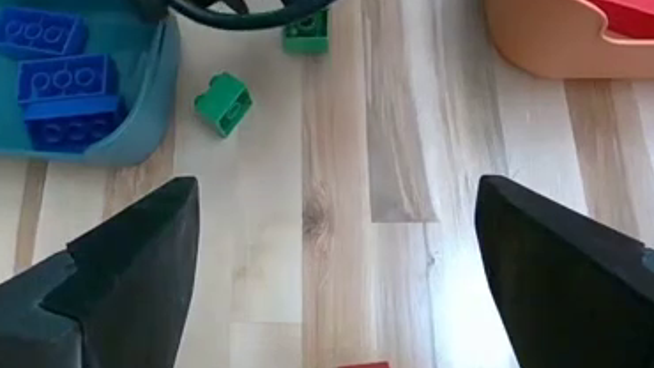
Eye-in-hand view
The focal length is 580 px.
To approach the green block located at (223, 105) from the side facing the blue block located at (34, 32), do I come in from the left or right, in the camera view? Left
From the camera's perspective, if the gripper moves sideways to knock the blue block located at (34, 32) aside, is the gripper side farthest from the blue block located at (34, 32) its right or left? Right
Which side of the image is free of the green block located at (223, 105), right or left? Right
